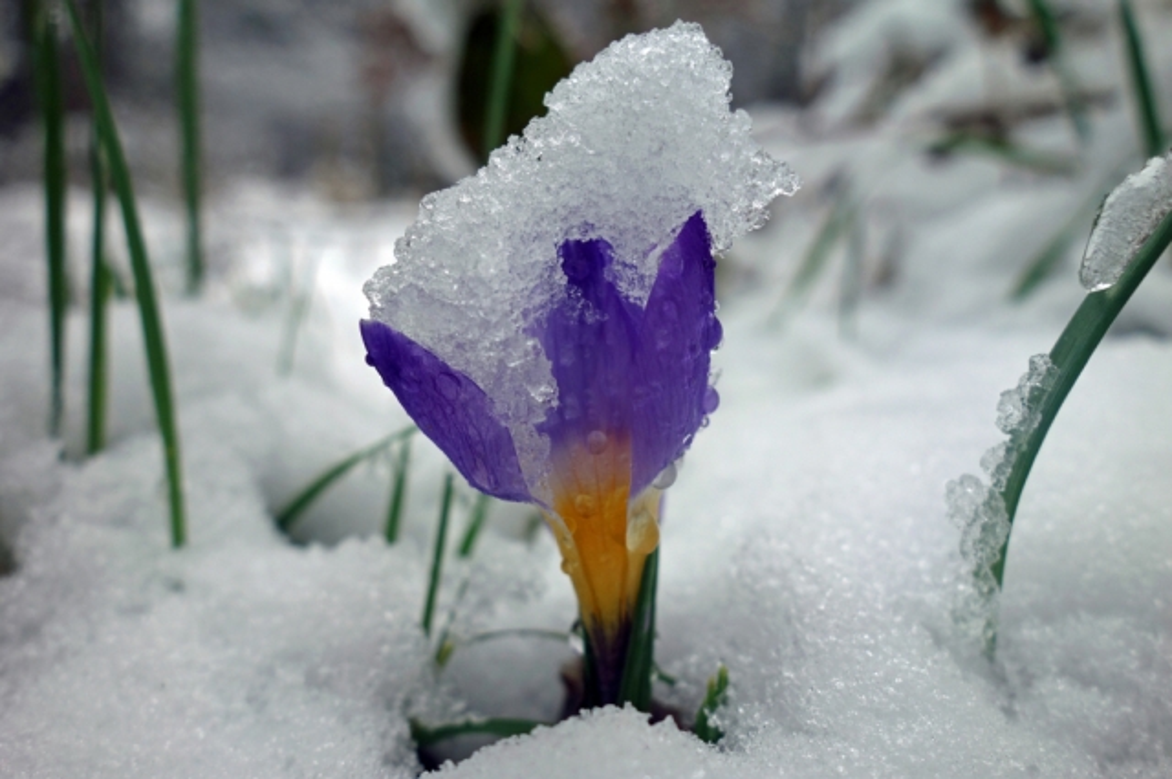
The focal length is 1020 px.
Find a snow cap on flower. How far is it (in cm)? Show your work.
Location: (574, 261)
Opposite edges: (442, 448), (720, 55)
Span in the image = sqrt((720 - 442)^2 + (448 - 55)^2) = 481 px
Physical span ≈ 5.0 cm
Distance from the camera = focal length * physical span / span in the image = 1020 * 5.0 / 481 = 10.6 cm
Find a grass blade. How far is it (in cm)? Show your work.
Location: (438, 558)
Opposite edges: (425, 635), (449, 473)
Span in the image = sqrt((449 - 425)^2 + (635 - 473)^2) = 164 px
Physical span ≈ 2.2 cm
Distance from the camera = focal length * physical span / span in the image = 1020 * 2.2 / 164 = 13.7 cm
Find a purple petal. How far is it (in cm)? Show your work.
Location: (674, 352)
Opposite edges: (638, 492), (696, 213)
Span in the image = sqrt((696 - 638)^2 + (492 - 213)^2) = 285 px
Physical span ≈ 3.0 cm
Distance from the camera = focal length * physical span / span in the image = 1020 * 3.0 / 285 = 10.7 cm
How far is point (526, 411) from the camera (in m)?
0.108
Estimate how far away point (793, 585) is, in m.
0.131
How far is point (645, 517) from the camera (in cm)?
11.4
